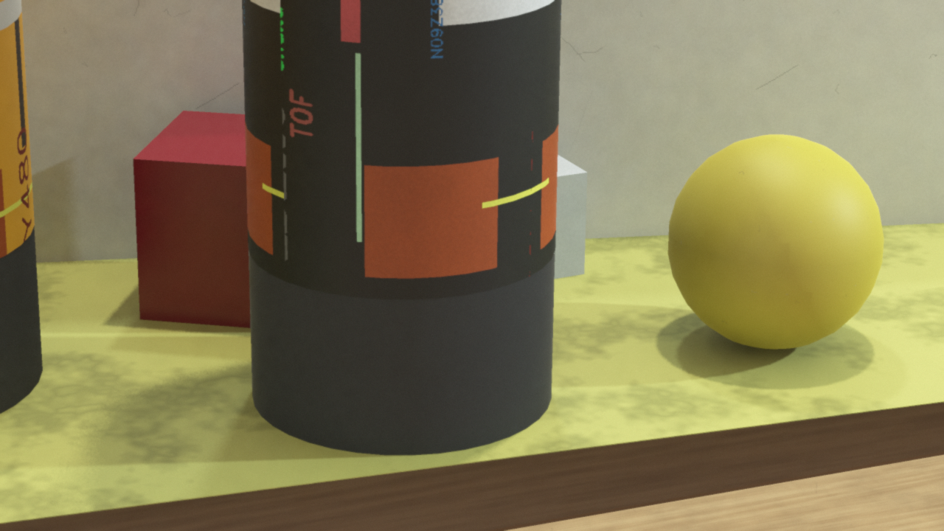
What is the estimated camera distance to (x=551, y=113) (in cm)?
54.7

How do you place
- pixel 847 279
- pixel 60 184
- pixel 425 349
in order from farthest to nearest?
pixel 60 184 → pixel 847 279 → pixel 425 349

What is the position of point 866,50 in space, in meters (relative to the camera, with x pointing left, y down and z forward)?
(-0.118, -0.064, 0.689)

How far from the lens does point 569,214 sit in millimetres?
659

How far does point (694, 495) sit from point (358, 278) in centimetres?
11.8

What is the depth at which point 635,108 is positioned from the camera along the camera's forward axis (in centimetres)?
68.4

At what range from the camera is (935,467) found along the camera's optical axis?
2323 millimetres

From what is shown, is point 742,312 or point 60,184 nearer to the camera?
point 742,312

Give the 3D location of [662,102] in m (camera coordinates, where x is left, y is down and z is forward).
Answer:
(-0.057, -0.049, 0.685)

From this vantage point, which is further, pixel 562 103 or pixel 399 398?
pixel 562 103

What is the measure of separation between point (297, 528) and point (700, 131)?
0.664 ft

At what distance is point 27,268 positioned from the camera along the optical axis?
1.888ft

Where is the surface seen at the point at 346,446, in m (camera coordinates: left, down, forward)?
(0.030, 0.043, 0.552)

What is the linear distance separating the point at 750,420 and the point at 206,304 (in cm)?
15.4

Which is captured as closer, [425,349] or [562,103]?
[425,349]

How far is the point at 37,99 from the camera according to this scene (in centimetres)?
65.5

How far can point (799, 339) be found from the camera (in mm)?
599

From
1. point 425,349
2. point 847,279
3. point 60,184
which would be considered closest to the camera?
point 425,349

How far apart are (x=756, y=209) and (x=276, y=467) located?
0.458 ft

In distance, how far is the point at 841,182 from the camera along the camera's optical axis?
0.591 meters

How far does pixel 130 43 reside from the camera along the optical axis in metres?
0.654

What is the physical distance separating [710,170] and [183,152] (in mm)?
142

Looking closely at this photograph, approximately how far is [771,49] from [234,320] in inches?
7.17
